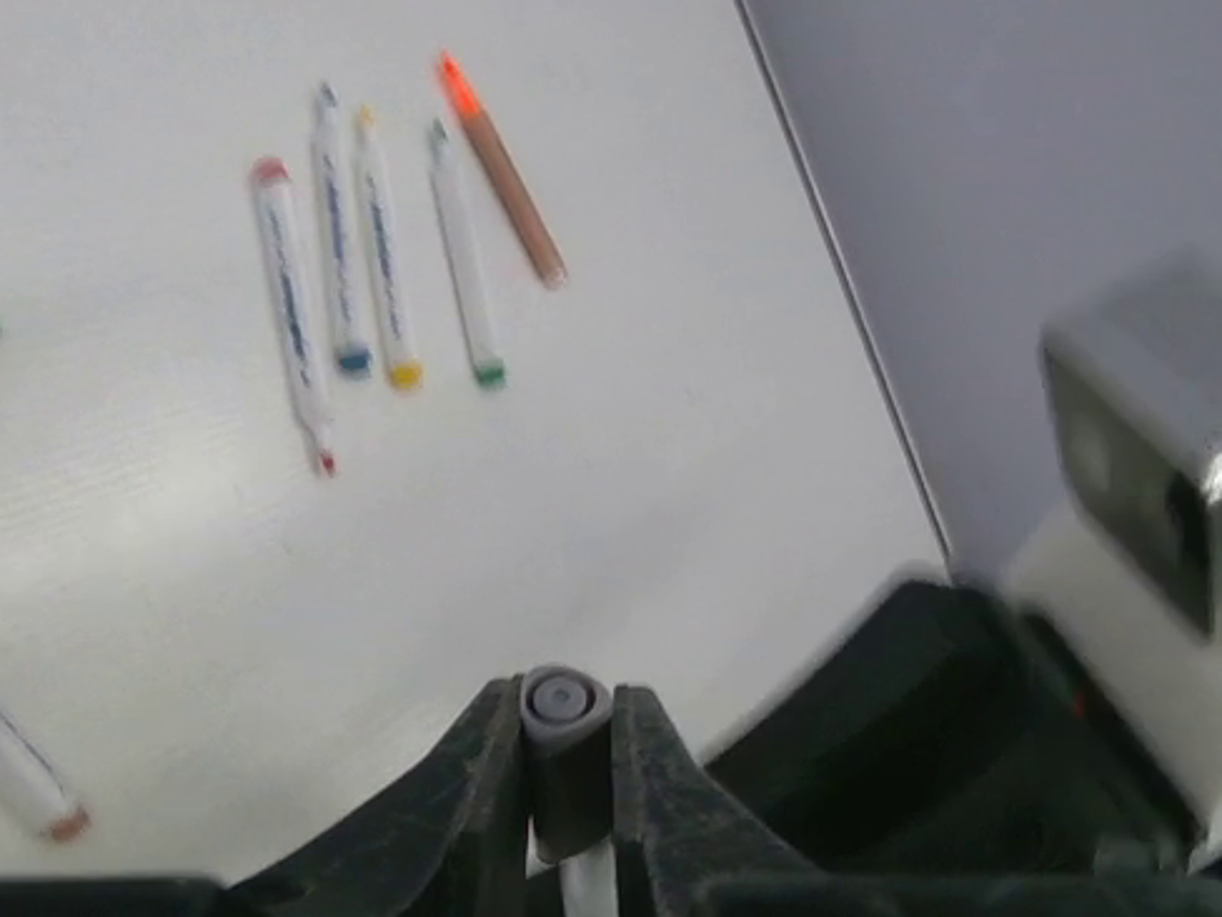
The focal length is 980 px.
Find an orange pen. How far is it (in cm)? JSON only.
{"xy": [484, 139], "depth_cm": 41.9}
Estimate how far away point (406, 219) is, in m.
0.389
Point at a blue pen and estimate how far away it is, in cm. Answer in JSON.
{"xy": [334, 171], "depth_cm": 36.2}
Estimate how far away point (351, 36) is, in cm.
38.5
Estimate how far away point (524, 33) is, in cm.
45.6
